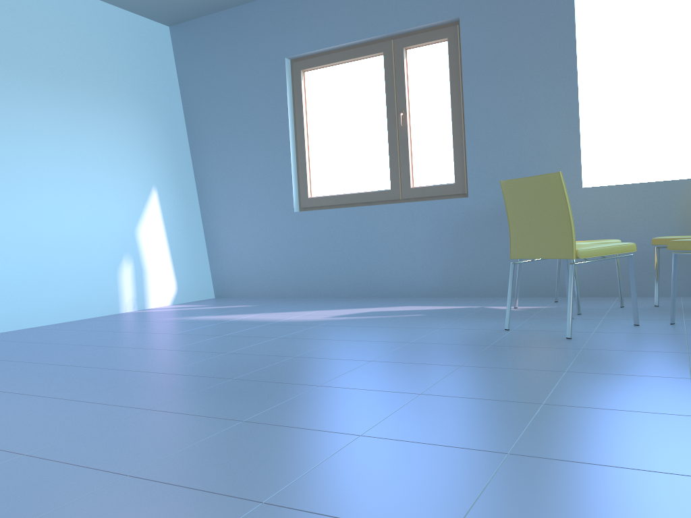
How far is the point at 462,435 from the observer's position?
1.39 m

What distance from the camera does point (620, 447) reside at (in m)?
1.26

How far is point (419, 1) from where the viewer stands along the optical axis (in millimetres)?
4328

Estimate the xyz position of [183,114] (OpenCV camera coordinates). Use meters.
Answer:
(-1.47, -1.31, 5.46)

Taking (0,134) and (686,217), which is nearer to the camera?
(686,217)

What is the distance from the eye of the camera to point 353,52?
15.3ft

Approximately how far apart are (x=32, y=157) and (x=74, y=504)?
11.6 feet

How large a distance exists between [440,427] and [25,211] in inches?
138

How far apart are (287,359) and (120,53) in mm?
3653

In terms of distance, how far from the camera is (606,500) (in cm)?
102

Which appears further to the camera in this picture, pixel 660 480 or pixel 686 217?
pixel 686 217

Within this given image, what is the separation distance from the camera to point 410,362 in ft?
7.28

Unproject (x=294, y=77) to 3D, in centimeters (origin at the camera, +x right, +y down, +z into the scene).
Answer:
(-42, -150, 493)

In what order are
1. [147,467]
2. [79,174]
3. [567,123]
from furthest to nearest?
1. [79,174]
2. [567,123]
3. [147,467]

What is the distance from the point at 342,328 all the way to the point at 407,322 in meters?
0.35

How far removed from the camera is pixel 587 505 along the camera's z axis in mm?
1012

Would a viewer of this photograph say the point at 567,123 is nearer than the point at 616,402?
No

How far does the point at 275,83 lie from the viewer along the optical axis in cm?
496

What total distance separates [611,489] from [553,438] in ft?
0.91

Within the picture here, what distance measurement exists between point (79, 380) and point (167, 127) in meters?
3.47

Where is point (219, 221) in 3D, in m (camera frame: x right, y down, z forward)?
(-1.12, -0.33, 5.33)

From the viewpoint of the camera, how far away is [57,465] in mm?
1346

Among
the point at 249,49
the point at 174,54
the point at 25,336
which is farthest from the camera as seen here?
the point at 174,54
